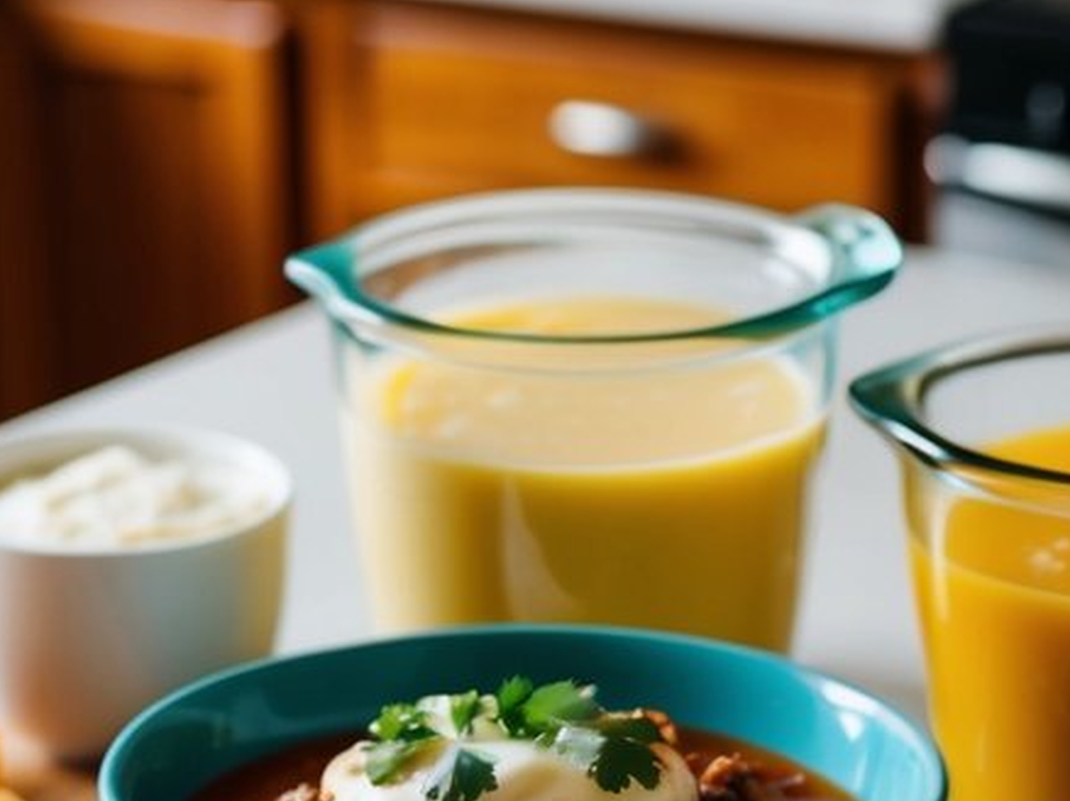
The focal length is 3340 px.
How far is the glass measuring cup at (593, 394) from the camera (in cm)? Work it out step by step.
Edge pixels: (288, 264), (902, 264)
Physical span ~ 24.5 cm
Span in pixels = 902 - 288 = 614 px
Distance from the camera = focal length * physical span / span in pixels = 3340 * 24.5 / 614 = 133.3 cm
